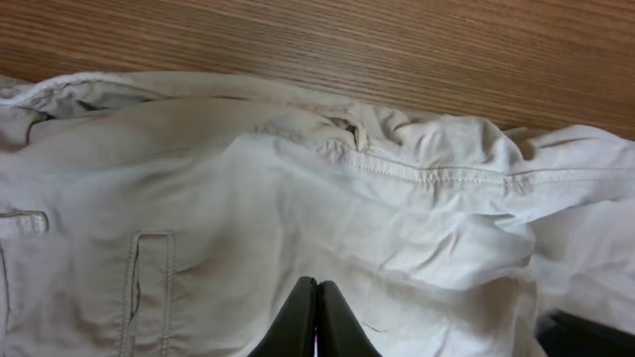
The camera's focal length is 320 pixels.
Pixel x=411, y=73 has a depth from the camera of 229 millimetres.
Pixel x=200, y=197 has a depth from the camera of 179 millimetres.
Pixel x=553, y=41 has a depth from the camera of 253 millimetres.
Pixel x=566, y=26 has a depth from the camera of 254 millimetres.
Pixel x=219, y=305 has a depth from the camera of 182 millimetres.
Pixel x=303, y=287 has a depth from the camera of 84 millimetres.
